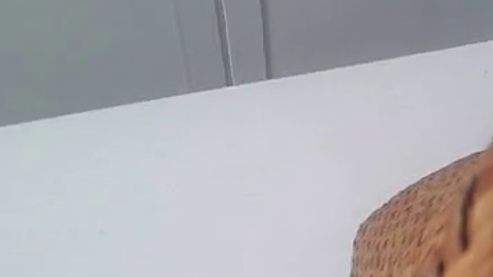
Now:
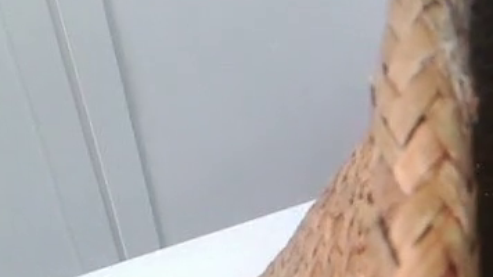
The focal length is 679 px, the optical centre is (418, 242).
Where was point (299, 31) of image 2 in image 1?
out of view
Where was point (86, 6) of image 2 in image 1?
out of view
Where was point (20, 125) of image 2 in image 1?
out of view
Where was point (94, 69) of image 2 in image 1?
out of view
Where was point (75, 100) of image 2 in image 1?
out of view
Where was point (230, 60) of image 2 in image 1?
out of view
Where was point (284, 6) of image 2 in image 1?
out of view
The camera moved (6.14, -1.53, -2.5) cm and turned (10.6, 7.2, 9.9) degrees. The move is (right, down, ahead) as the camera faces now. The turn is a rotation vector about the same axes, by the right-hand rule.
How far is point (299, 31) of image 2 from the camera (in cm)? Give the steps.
In image 1: out of view, so can't triangulate
Depth by eye ~ 63.1 cm
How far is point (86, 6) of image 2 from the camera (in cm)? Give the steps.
In image 1: out of view, so can't triangulate
Depth by eye ~ 52.5 cm
